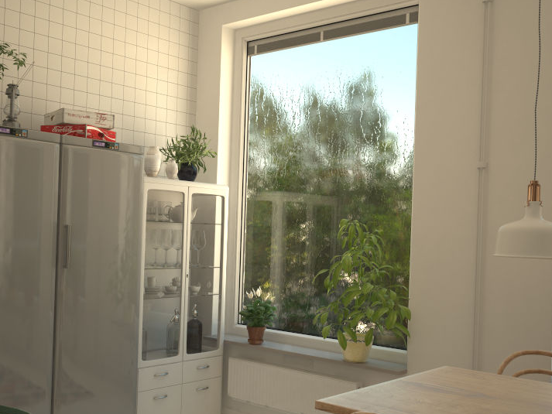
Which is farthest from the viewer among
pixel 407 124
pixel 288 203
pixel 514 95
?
pixel 288 203

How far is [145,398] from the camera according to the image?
13.5ft

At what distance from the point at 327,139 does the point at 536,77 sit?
1.41m

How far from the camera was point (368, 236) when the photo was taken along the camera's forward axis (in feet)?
13.2

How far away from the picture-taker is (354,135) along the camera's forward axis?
4.39 metres

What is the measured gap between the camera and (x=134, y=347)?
13.1ft

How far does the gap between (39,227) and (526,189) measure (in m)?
2.49

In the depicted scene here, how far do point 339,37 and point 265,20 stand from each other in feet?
2.01

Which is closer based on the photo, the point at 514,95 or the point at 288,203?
the point at 514,95

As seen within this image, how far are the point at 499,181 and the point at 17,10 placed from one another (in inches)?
113

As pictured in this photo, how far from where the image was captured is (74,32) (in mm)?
4277

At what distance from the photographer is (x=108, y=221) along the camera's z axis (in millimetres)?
3836

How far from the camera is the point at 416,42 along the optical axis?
4155 mm

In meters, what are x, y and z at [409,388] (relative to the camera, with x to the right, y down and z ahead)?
(0.46, 0.62, 2.35)

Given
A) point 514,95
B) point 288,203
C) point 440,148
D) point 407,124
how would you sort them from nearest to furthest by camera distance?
1. point 514,95
2. point 440,148
3. point 407,124
4. point 288,203

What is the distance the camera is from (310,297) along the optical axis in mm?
4545

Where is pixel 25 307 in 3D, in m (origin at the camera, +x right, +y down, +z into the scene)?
(-1.28, 0.51, 3.43)

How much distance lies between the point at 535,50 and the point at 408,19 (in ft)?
2.96

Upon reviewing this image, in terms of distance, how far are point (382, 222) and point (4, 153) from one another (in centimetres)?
221

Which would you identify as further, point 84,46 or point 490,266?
point 84,46

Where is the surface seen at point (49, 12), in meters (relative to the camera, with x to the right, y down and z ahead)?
(-1.37, -1.18, 4.14)

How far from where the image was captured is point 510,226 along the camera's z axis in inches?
83.9
